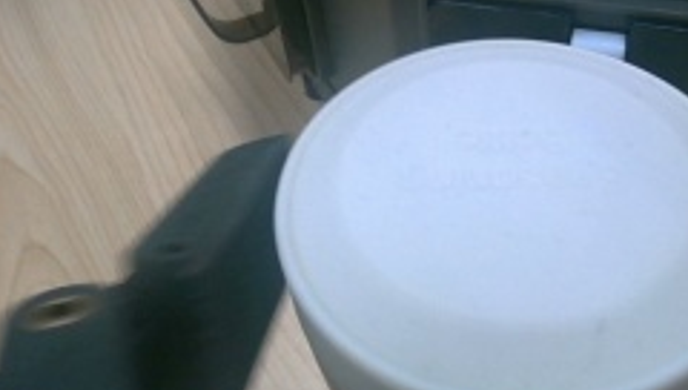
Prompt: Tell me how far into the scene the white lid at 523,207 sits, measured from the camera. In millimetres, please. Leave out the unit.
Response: 77

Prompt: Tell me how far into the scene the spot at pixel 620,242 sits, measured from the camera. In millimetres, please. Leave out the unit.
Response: 72

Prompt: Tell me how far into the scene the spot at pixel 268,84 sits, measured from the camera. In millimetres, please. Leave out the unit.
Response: 343

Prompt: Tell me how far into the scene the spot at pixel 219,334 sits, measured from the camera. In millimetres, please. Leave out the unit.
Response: 76

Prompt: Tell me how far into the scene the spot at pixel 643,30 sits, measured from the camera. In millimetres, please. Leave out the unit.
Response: 142

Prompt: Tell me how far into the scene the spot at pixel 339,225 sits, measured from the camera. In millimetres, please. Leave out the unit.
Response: 79

